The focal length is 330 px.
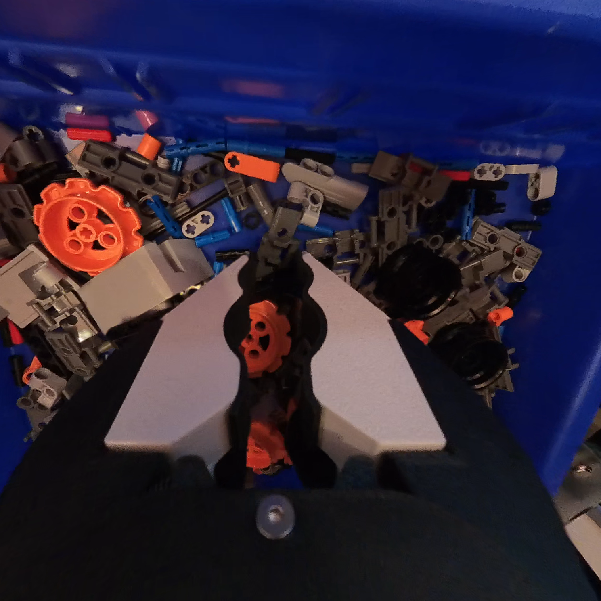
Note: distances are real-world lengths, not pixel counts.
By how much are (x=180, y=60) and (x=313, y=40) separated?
0.088 ft

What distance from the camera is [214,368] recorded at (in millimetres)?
78

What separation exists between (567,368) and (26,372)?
0.257m

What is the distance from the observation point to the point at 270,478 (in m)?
0.195

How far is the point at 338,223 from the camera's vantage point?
15.6 centimetres

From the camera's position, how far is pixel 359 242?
0.504 ft

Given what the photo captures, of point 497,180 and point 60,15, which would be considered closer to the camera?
point 60,15

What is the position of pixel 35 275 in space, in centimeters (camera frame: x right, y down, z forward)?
(-9.7, -0.9, 11.1)

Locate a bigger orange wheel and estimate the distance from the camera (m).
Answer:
(87, 225), 0.118 m

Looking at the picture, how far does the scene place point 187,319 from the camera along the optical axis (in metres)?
0.092

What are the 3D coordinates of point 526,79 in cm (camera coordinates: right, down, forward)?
(4.5, -4.4, 6.7)

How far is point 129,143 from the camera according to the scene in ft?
0.414

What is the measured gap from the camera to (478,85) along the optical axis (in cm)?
7.0

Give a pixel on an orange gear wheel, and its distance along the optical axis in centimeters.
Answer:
(261, 339), 14.9 centimeters

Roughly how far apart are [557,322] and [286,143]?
15.5 centimetres

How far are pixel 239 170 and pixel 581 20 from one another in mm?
107

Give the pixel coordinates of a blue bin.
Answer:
[267, 28]

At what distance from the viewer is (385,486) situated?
0.064 meters

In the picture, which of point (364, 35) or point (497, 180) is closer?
point (364, 35)
